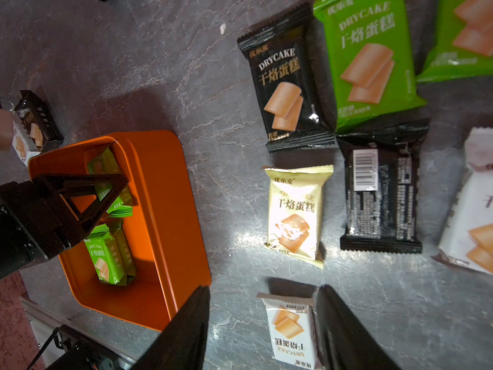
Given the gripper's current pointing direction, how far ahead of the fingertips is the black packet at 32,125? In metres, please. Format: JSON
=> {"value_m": 0.237}
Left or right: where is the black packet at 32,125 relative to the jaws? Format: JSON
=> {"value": "left"}
